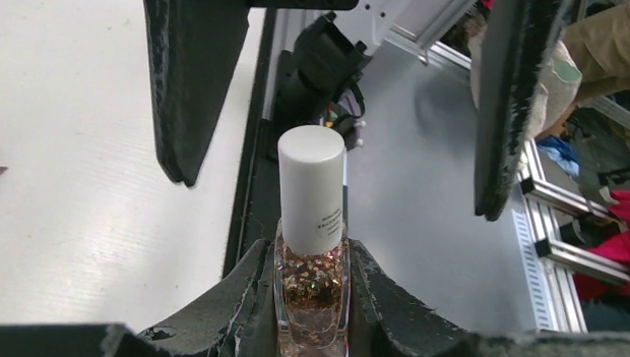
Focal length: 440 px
Input: The white tabletop located at (35,70) is how far from the camera, in centimeters?
Output: 45.5
Input: Can you tell how far point (300,335) is from the camera, in centimeters?
Output: 12.4
Input: how much behind point (58,241) is point (466,264)
[centimeters]
Output: 24.6
Input: What's the range from the camera to point (429,188), in centimeters?
Output: 67.6
Input: Farther one, point (562,195) or point (126,184)?
Output: point (562,195)
Input: Guess how far point (377,242) is from the lens. [centimeters]
Output: 57.1
